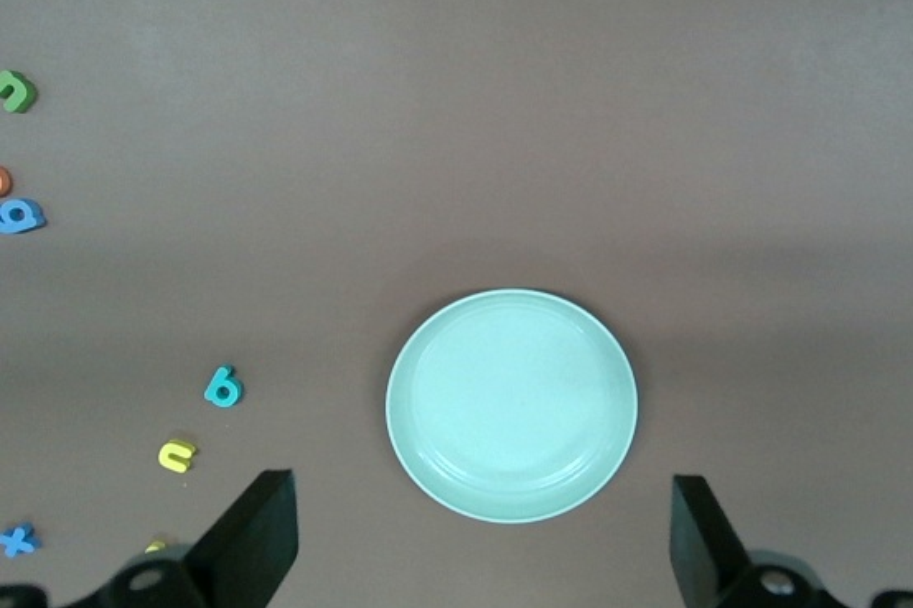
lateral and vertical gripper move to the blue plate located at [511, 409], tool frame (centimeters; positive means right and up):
[-0.2, -10.7]
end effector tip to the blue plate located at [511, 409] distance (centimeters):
36.5
